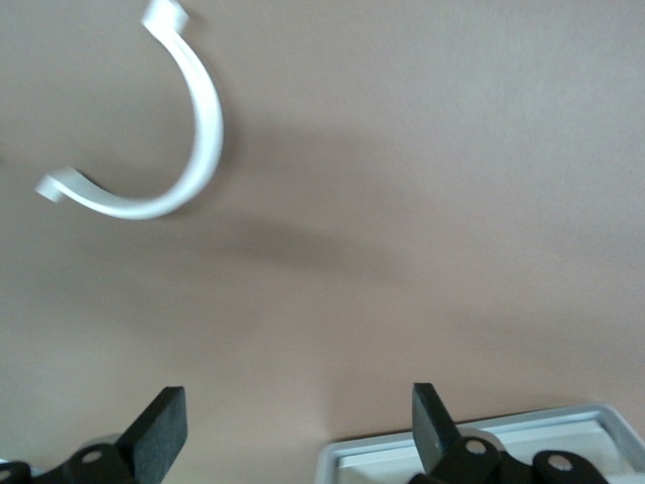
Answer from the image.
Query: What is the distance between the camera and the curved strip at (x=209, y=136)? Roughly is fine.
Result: Approximately 30 cm
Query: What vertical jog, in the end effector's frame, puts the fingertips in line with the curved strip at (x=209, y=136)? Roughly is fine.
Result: Up 13 cm
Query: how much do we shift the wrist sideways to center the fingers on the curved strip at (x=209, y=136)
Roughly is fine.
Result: Left 8 cm
